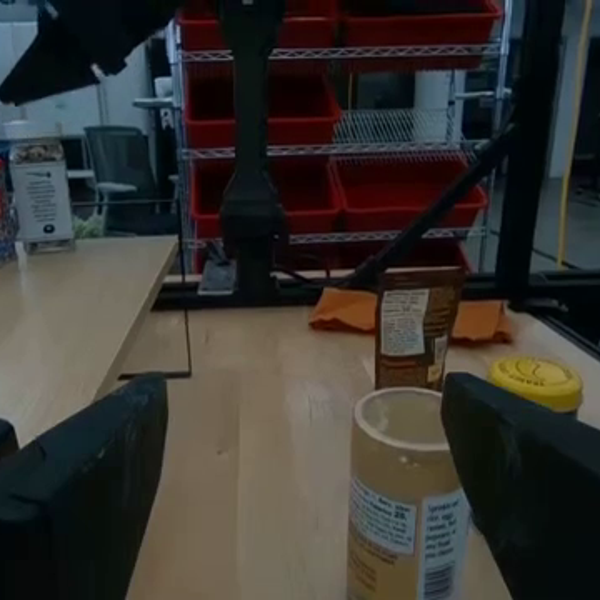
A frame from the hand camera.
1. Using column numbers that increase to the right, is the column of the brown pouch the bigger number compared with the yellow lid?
no
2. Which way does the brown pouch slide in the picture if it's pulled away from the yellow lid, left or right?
left
